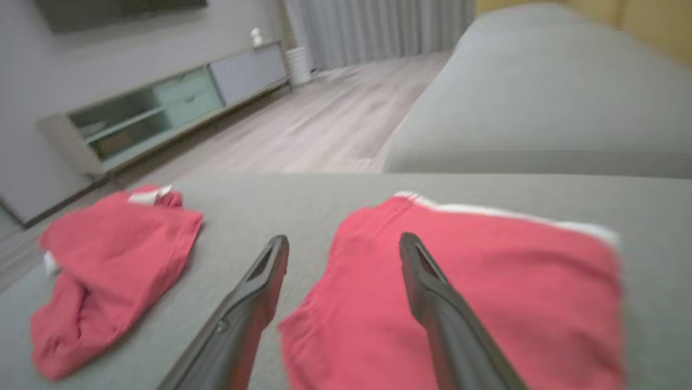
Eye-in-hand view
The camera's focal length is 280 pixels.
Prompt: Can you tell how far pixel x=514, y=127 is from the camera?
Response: Looks like 0.450 meters.

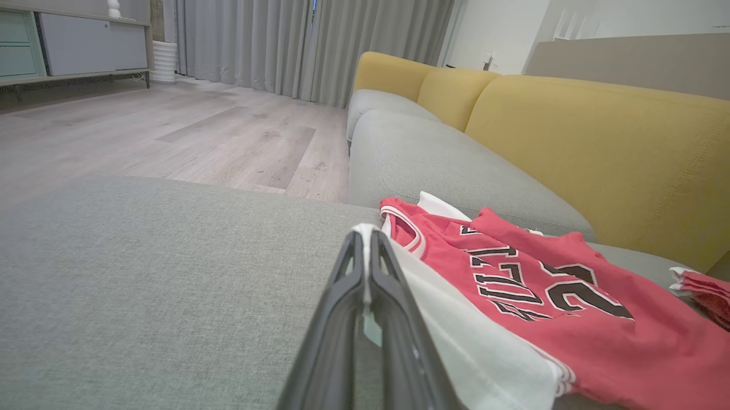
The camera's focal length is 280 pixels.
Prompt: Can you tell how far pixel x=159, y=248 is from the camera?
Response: Looks like 0.242 meters.

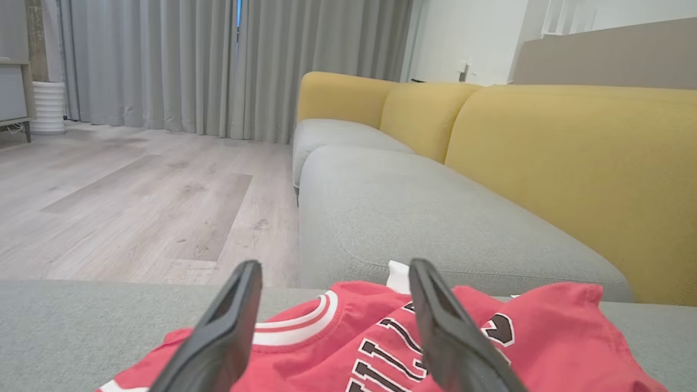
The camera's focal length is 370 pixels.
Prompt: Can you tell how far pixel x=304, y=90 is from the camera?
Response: Looks like 2.737 meters.

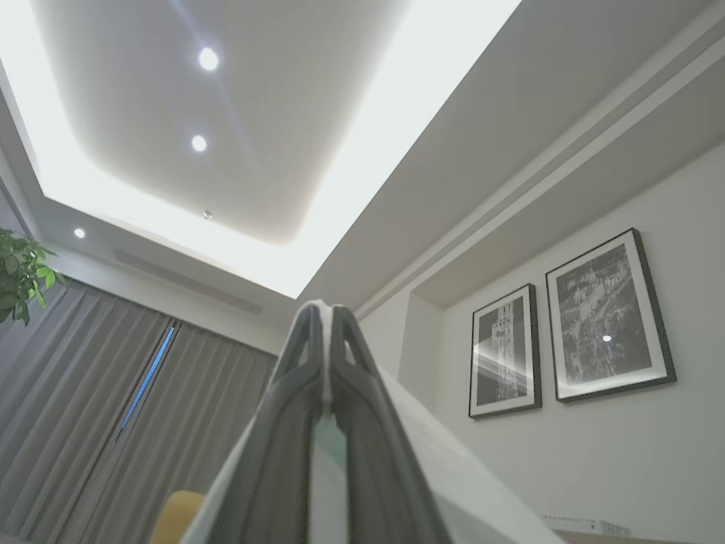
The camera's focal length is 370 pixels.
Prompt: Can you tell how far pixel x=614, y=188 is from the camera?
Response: Looks like 1.627 meters.

